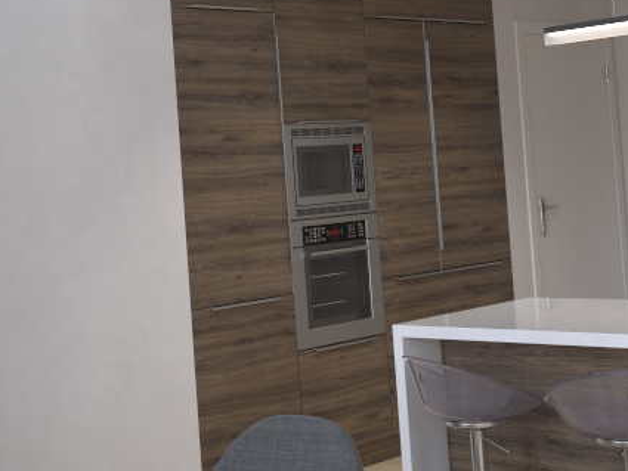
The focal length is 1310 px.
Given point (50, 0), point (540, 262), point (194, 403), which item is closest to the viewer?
point (50, 0)

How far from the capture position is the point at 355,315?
9.38 m

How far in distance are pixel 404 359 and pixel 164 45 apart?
5.95 feet

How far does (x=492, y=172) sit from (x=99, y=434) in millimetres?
2778

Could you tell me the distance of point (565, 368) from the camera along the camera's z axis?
4.22 meters

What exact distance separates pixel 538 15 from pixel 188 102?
2.66m

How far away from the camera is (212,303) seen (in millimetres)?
5460

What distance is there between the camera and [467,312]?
4660 millimetres

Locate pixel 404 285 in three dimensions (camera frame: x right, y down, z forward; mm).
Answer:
(432, 238, 6356)

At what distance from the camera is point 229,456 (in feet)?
8.92

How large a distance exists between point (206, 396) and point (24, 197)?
119 centimetres

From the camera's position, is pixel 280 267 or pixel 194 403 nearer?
pixel 194 403

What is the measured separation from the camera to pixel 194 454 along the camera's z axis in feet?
17.6

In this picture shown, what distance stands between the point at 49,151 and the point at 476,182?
2.65m

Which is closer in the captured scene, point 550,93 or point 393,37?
point 393,37

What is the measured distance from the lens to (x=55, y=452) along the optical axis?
4.89m

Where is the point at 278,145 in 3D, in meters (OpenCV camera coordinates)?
(-0.16, -0.40, 5.76)

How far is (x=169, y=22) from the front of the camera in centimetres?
531

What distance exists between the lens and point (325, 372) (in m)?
5.95

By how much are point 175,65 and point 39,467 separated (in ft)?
5.50

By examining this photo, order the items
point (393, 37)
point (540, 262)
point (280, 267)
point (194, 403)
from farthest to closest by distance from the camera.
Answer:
point (540, 262), point (393, 37), point (280, 267), point (194, 403)

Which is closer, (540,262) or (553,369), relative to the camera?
(553,369)

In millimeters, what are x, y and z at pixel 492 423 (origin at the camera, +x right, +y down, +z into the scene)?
(547, 572, 4092)
